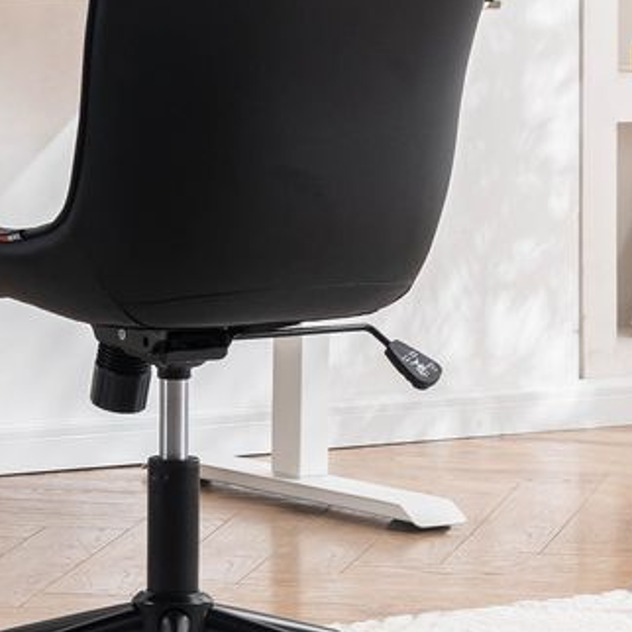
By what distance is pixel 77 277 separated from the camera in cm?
382

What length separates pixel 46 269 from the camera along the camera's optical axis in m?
3.85

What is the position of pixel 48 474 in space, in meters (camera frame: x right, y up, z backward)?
(-0.41, -0.24, -6.41)

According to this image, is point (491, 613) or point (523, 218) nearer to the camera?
point (491, 613)

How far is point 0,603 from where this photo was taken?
5169mm

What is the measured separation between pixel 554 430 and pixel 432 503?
104 cm

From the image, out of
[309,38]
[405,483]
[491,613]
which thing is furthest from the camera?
[405,483]

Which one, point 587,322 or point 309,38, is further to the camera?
point 587,322

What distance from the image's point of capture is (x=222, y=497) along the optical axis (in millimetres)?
6160

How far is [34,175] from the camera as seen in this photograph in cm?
640

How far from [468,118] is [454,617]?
1.90m

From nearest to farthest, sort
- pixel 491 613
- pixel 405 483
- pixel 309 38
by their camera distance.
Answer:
pixel 309 38 → pixel 491 613 → pixel 405 483

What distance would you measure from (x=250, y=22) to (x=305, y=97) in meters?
0.12

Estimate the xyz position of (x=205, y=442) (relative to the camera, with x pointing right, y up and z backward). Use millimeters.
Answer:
(-175, -200, -6579)

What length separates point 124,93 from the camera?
12.2 ft

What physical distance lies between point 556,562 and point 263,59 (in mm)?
1901

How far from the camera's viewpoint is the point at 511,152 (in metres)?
6.86

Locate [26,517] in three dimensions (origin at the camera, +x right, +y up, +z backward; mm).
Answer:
(-413, -287, -5934)

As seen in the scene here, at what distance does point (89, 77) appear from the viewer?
12.3 feet

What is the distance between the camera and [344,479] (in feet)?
20.2

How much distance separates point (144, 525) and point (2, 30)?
33.2 inches

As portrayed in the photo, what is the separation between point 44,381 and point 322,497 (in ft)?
2.02

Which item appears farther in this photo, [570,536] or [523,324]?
[523,324]
